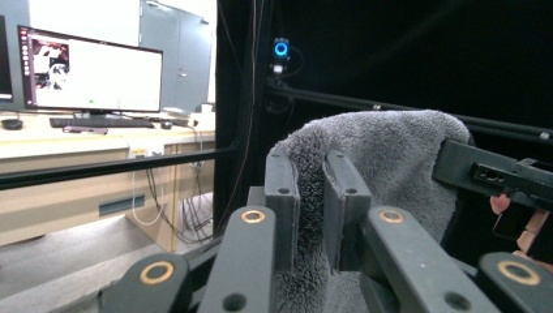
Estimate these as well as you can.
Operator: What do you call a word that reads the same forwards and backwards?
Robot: A palindrome
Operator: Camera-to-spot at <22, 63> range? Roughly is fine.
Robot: 1.3 m
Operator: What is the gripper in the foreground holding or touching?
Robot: It is gripping a grey fluffy cloth between its jaws.
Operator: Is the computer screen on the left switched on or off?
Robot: Switched on
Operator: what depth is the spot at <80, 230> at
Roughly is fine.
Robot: 1.8 m
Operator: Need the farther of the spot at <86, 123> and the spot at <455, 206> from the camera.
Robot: the spot at <86, 123>
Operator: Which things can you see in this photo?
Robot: There is a gripper, a grey fluffy cloth, a desk with a monitor, keyboard and mouse, some cables, a device with a glowing blue ring, and part of a person's hand.
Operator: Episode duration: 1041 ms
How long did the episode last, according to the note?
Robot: The episode lasted 1041 ms.
